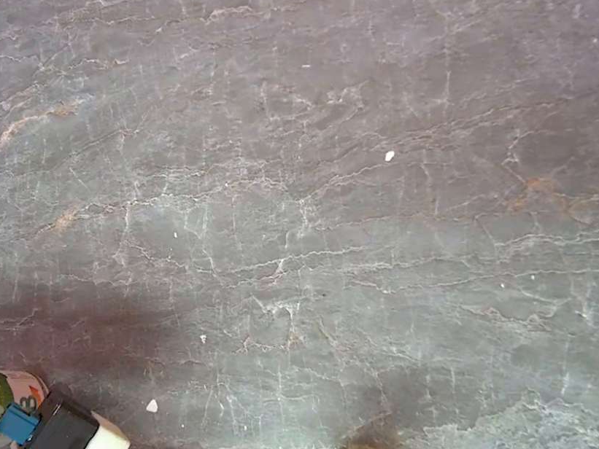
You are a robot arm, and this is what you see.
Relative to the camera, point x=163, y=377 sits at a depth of 35.2 centimeters.
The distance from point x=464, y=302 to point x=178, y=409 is 20.9 centimeters.
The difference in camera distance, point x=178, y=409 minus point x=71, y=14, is -12.9 centimeters.
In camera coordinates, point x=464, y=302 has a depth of 32.1 centimeters.
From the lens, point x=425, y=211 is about 34.2 centimeters away.
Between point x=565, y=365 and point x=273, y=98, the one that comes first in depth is point x=565, y=365.
